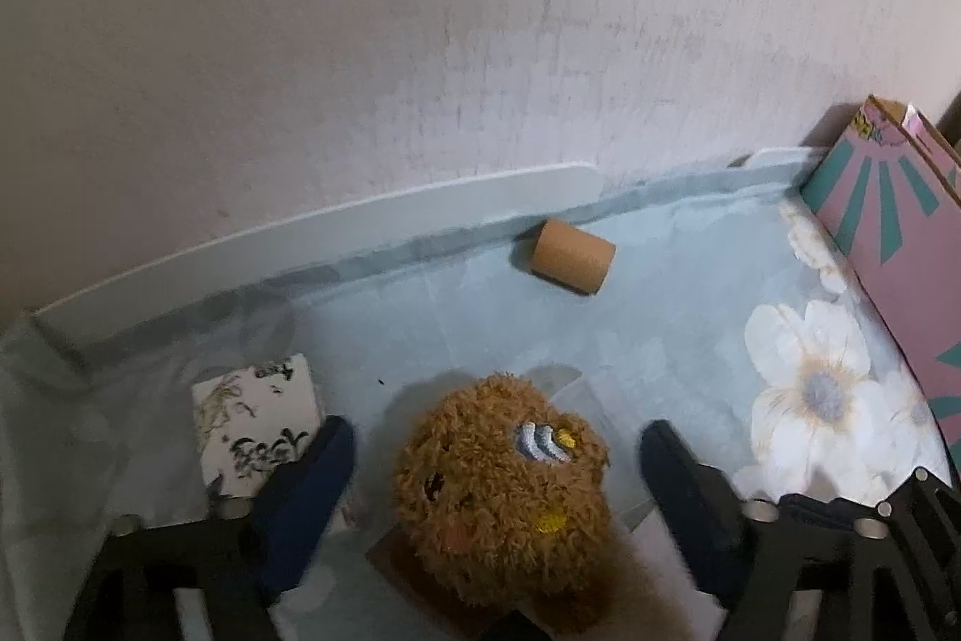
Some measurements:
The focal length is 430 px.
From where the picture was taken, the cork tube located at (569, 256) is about 0.162 m away.
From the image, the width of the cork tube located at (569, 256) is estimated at 0.029 m.
